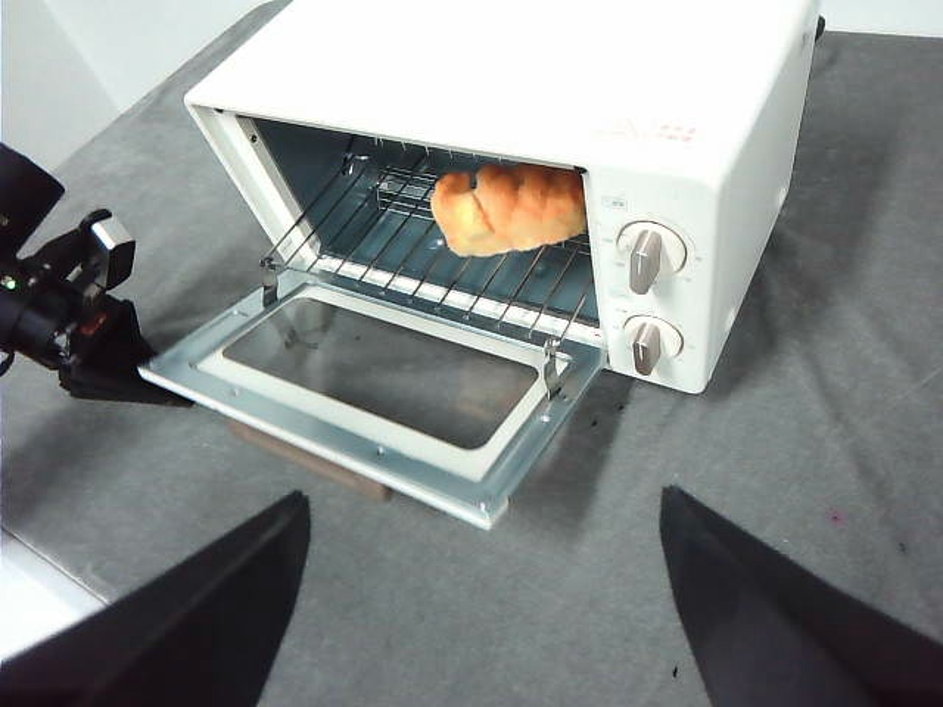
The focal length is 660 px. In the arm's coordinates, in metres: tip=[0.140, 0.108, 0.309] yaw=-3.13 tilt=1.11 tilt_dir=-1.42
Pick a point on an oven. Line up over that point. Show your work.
Oven: at (516, 75)
Spot straight below the gripper: below the picture
Error right in the picture ≈ -0.001 m
Error up in the picture ≈ 0.311 m
Picture right, in the arm's axes = (cos(yaw), sin(yaw)) = (cos(-3.13), sin(-3.13)) = (-1.000, -0.012)
Picture up, in the arm's axes = (-sin(yaw), cos(yaw)) = (0.012, -1.000)
Move = error right × picture right + error up × picture up = -0.001 × (-1.000, -0.012) + 0.311 × (0.012, -1.000) = (0.005, -0.311) m
New position = tip + move = (0.140, 0.108) + (0.005, -0.311) = (0.145, -0.203) m
Distance to move = √(0.005² + (-0.311)²) = 0.311 m
Lined up before moving (within 0.02 m)? 0.311 ≥ 0.02, so no
